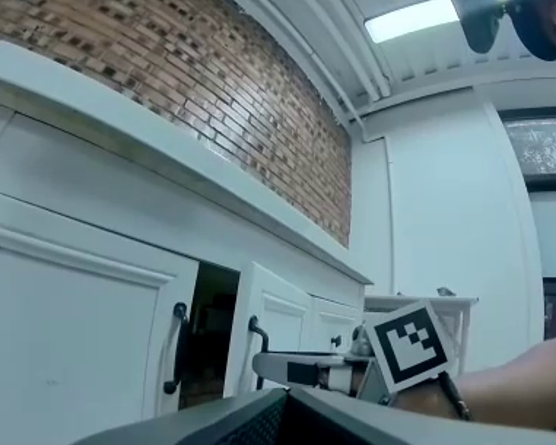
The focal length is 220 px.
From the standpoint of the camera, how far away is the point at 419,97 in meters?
1.864

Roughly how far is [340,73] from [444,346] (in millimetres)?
2496

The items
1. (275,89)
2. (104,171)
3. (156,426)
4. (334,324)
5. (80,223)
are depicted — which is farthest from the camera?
(275,89)

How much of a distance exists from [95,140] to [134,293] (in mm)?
190

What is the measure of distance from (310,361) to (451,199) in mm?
1736

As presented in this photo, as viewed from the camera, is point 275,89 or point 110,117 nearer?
point 110,117

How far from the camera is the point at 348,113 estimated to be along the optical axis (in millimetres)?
2189

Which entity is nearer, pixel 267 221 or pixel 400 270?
pixel 267 221

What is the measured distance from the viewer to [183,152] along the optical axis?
272 millimetres

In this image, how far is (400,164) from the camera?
1.761m

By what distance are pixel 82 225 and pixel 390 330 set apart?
33.2 centimetres

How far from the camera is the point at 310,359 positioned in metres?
0.182

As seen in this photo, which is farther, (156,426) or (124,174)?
(124,174)

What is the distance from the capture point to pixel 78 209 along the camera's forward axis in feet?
0.660

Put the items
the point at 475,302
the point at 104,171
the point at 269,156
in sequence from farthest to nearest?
the point at 269,156
the point at 475,302
the point at 104,171

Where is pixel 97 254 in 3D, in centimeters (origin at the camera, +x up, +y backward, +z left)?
(-2.7, -20.7, 20.4)

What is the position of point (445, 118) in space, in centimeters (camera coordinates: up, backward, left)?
(97.5, -164.9, -143.6)

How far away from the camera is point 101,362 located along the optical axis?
0.175m

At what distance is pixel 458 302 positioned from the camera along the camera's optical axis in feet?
2.352

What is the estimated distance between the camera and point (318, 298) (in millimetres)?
507

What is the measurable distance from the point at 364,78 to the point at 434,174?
1.058 metres

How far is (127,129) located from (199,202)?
13.9 cm

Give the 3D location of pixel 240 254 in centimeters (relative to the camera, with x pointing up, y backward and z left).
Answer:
(-5.3, -36.2, 6.4)
